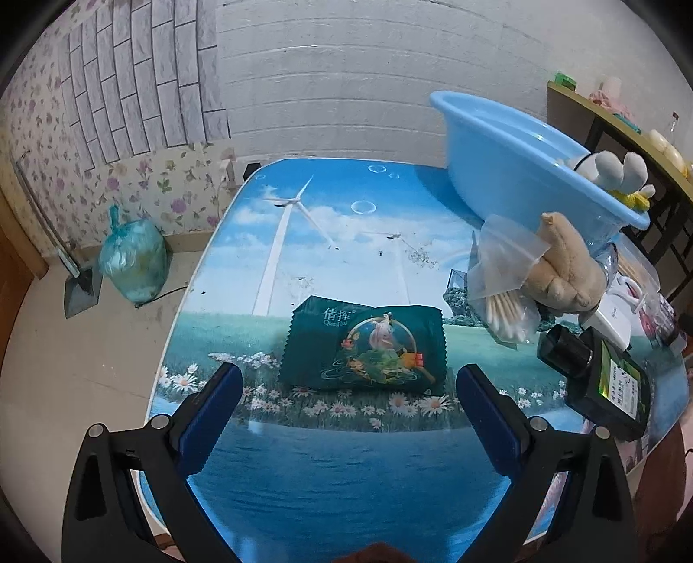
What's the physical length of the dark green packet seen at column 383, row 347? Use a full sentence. Measured end to end, the dark green packet seen at column 383, row 347 is approximately 3.3 inches.
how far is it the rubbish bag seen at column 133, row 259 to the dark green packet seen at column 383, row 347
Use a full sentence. Going straight from the rubbish bag seen at column 133, row 259 to the dark green packet seen at column 383, row 347 covers 35.3 inches.
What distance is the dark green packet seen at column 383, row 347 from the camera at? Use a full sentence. The dark green packet seen at column 383, row 347 has a depth from the camera of 5.1 inches.
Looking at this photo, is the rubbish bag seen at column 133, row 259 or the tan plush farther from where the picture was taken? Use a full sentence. Depth comparison of the rubbish bag seen at column 133, row 259 and the tan plush: the farther is the rubbish bag.
